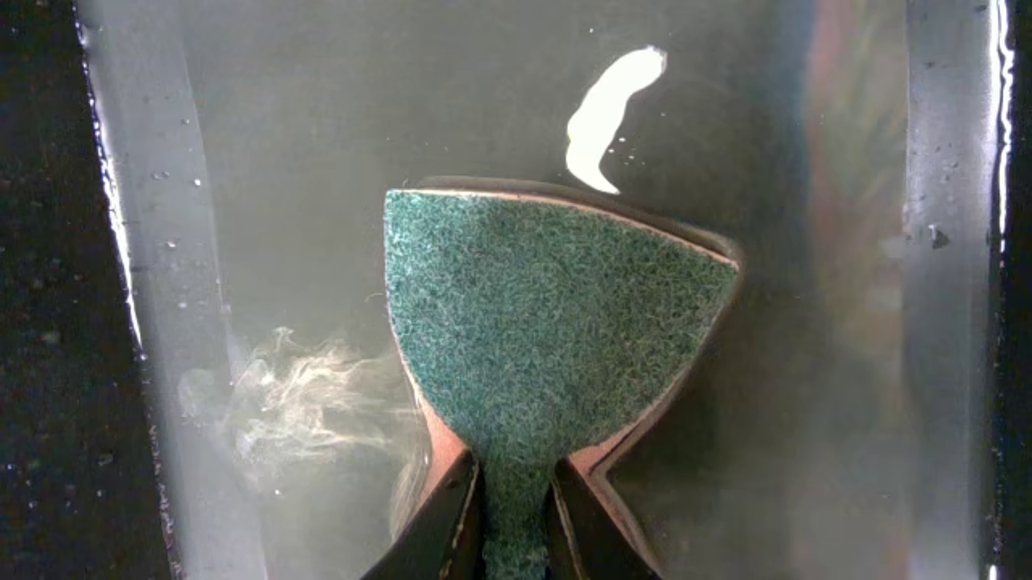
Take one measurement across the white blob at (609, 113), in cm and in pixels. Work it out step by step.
Actual size ~ 2.5 cm
Edges: (584, 181), (633, 50)
Size in the image = sqrt((633 - 584)**2 + (181 - 50)**2) = 140 px
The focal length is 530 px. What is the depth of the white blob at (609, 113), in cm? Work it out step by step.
Depth = focal length * actual size / size in the image = 530 * 2.5 / 140 = 9.5 cm
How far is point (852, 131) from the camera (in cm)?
9.2
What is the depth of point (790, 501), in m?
0.10
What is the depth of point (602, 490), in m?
0.10
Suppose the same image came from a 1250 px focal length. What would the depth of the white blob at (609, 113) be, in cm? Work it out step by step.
Depth = focal length * actual size / size in the image = 1250 * 2.5 / 140 = 22.3 cm
